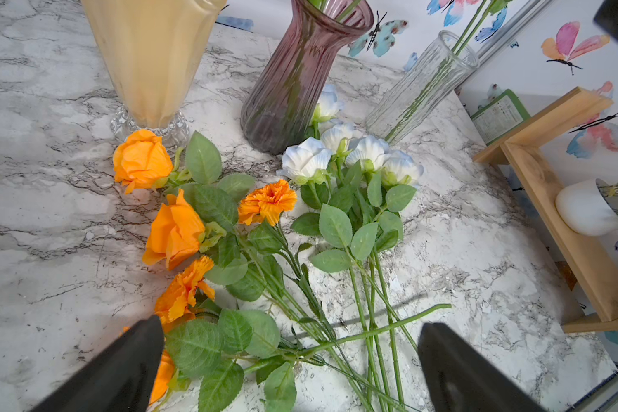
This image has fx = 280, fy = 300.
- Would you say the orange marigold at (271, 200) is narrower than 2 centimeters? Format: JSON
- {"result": false}
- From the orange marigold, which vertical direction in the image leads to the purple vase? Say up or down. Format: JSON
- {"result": "up"}
